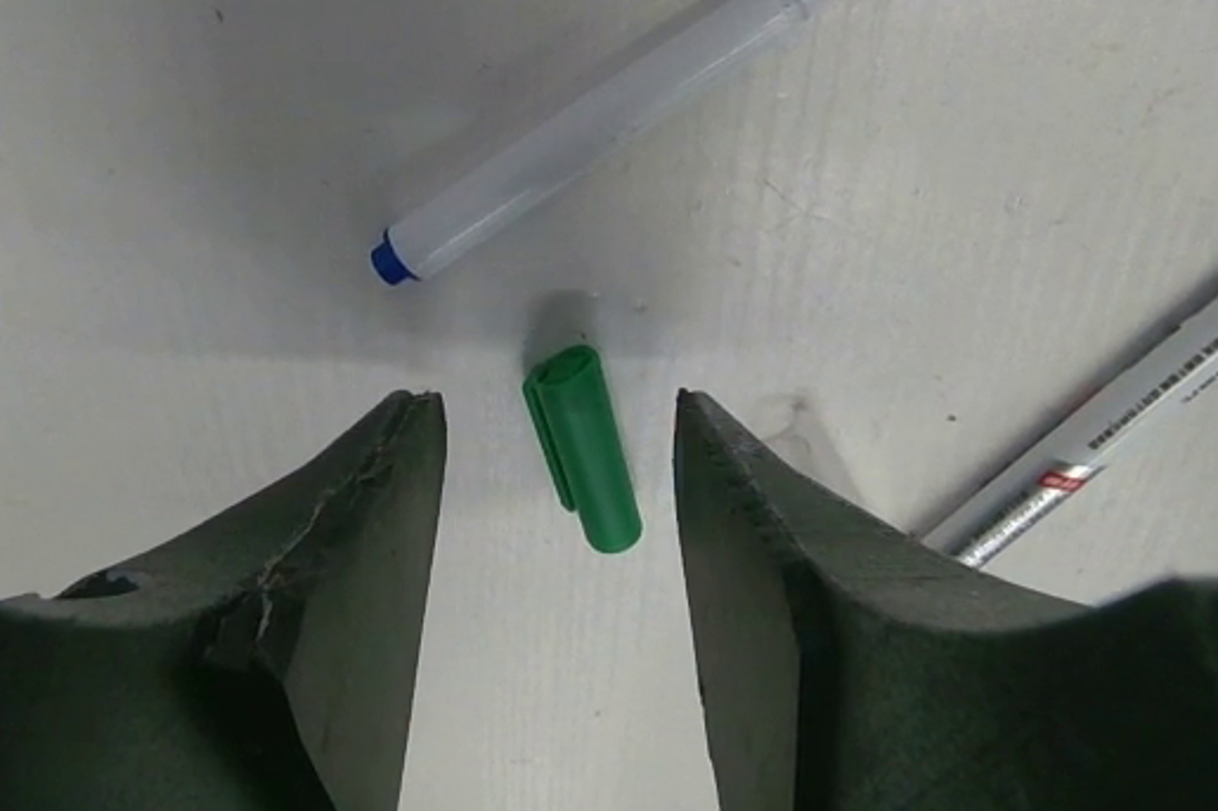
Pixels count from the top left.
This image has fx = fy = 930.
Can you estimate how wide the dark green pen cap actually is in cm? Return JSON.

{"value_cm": 1.5}

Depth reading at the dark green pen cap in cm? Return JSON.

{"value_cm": 16.1}

